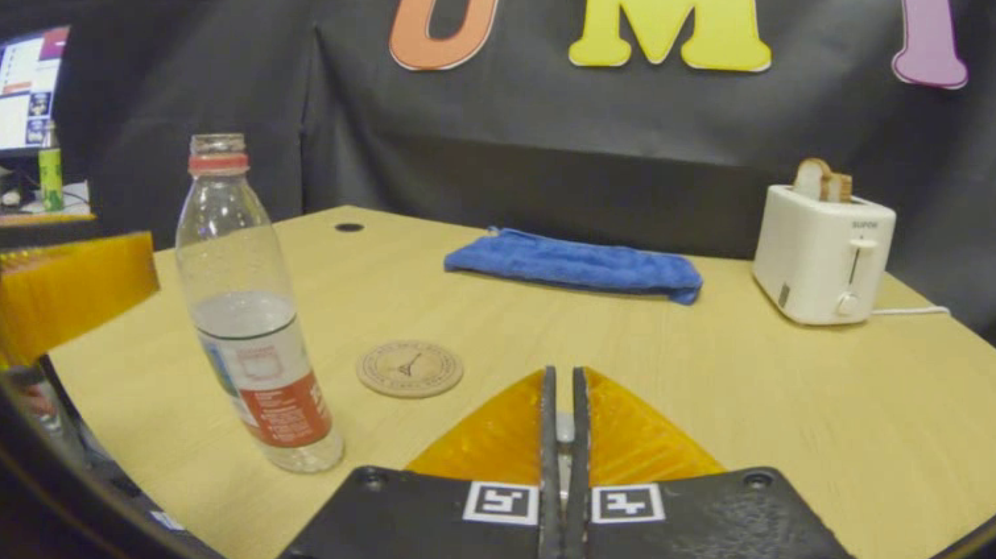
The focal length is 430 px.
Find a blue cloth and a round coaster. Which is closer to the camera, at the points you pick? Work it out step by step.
Blue cloth: at (575, 265), depth ~ 58.9 cm
Round coaster: at (408, 368), depth ~ 33.1 cm
Comparison: 33.1 < 58.9
Answer: round coaster
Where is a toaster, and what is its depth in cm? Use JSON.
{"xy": [822, 255], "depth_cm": 43.6}
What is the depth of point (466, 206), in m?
0.933
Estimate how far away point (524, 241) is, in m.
0.689
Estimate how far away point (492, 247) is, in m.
0.653
